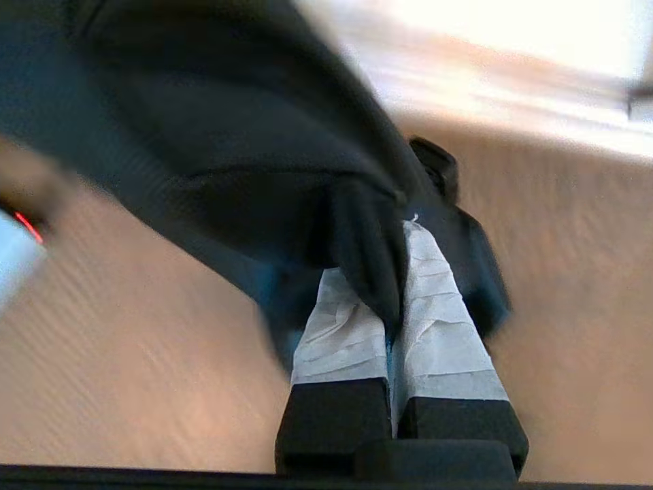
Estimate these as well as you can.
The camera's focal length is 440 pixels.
### Tell me the distance from the viewpoint to the surface at [593, 76]. [mm] No need to be exact. Number only.
695

### Tell me the distance from the camera to the surface at [161, 429]. [mm] No need to be exact. Number only.
695

### How far into the scene is the surface at [1, 248], counting from the camera in mm? No need to be exact. Number only.
553

### From where this photo was taken, how far away is the surface at [105, 284] in mm? No need to be exact. Number only.
644

### Estimate the camera's range to the surface at [584, 35]. [mm] No need to be exact. Number only.
678

### Quick one: the surface at [170, 414] nearer the lens than the surface at [644, 314]?
Yes

### How much distance lies between the surface at [593, 76] and the surface at [170, 414], point to point in mm? No need to be exact. Number only.
859

### Estimate the real-world distance between the surface at [105, 284] and the surface at [161, 429]. [mm] No need to be exact. Number only.
244

